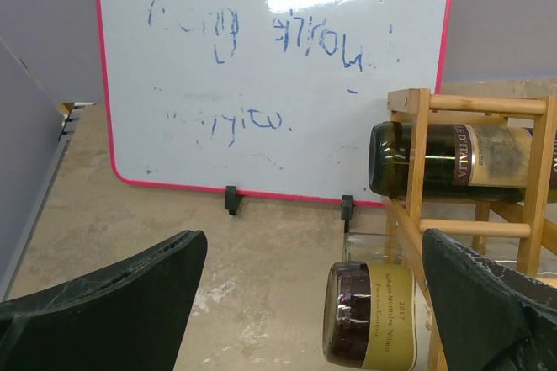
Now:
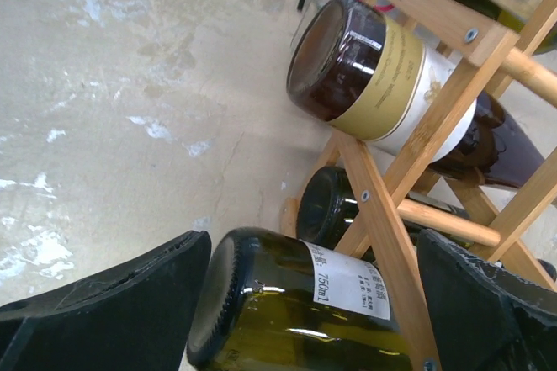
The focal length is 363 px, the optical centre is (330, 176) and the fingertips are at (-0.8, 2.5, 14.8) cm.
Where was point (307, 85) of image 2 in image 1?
[328, 346]
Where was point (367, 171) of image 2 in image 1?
out of view
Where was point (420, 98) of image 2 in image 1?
[422, 329]
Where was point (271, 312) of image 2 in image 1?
out of view
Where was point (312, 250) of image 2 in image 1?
out of view
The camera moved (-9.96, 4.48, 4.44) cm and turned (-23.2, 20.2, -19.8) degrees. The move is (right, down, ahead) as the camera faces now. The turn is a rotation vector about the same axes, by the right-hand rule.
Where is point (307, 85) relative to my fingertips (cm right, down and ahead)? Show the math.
In image 1: (328, 346)
Lens distortion: small
Corrected for the turn = (328, 346) rotated by (23.2, -20.2, 19.8) degrees = (168, 164)
Shift in x = 168 − 307 = -139 px
Pixels from centre = 168 − 330 = -162 px
Depth = (focal length × move right − pixels from centre × move ahead) ÷ shift = (363 × (-9.96) − (-162) × 4.44) ÷ (-139) = (-3615.48 − (-719.28)) ÷ (-139) = -2896.2 ÷ (-139) = 20.8 cm
Right of the camera = (x − centre x) × depth ÷ focal length = (307 − 330) × 20.8 ÷ 363 = -1.3 cm
Down from the camera = (y − centre y) × depth ÷ focal length = (85 − 176) × 20.8 ÷ 363 = -5.2 cm
From the fingertips = (right, down, depth) − fingertips = (-1.3, -5.2, 20.8) − (-0.8, 2.5, 14.8) = (-0.5, -7.7, 6.0) cm
If I closed now, would that point be between the fingertips? no
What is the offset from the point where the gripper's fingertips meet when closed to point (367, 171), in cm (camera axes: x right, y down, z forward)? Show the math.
In image 1: out of view, so can't triangulate
Depth by eye ≈ 22.3 cm
Right of the camera = (x − centre x) × depth ÷ focal length = (367 − 330) × 22.3 ÷ 363 = 2.3 cm
Down from the camera = (y − centre y) × depth ÷ focal length = (171 − 176) × 22.3 ÷ 363 = -0.3 cm
From the fingertips = (right, down, depth) − fingertips = (2.3, -0.3, 22.3) − (-0.8, 2.5, 14.8) = (3.1, -2.8, 7.5) cm
If I closed now, would that point be between the fingertips? no
